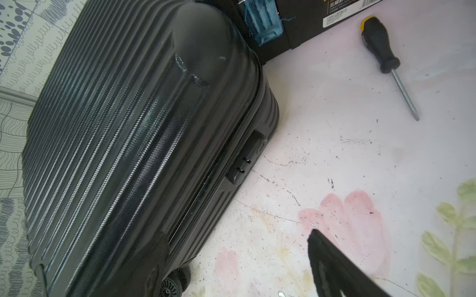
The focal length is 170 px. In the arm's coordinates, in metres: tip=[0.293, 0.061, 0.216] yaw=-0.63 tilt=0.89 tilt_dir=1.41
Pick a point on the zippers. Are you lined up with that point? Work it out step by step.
Zippers: pixel (206, 200)
Spot straight below the gripper: (299, 216)
Error right in the image ≈ -0.094 m
Error up in the image ≈ 0.020 m
Image right, in the arm's axes = (cos(yaw), sin(yaw)) = (cos(-0.63), sin(-0.63)) = (0.808, -0.589)
Image up, in the arm's axes = (-sin(yaw), cos(yaw)) = (0.589, 0.808)
Move = error right * image right + error up * image up = -0.094 * (0.808, -0.589) + 0.020 * (0.589, 0.808) = (-0.064, 0.072) m
Target = tip + move = (0.293, 0.061) + (-0.064, 0.072) = (0.229, 0.133) m
Length of the move = sqrt((-0.064)^2 + 0.072^2) = 0.096 m
Lined up (within 0.02 m)? 0.096 >= 0.02, so no
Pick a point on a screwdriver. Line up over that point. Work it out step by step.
Screwdriver: pixel (381, 46)
Spot straight below the gripper: (299, 216)
Error right in the image ≈ 0.139 m
Error up in the image ≈ 0.217 m
Image right, in the arm's axes = (cos(yaw), sin(yaw)) = (cos(-0.63), sin(-0.63)) = (0.808, -0.589)
Image up, in the arm's axes = (-sin(yaw), cos(yaw)) = (0.589, 0.808)
Move = error right * image right + error up * image up = 0.139 * (0.808, -0.589) + 0.217 * (0.589, 0.808) = (0.240, 0.093) m
Target = tip + move = (0.293, 0.061) + (0.240, 0.093) = (0.533, 0.154) m
Length of the move = sqrt(0.240^2 + 0.093^2) = 0.257 m
Lined up already (within 0.02 m)? 0.257 >= 0.02, so no
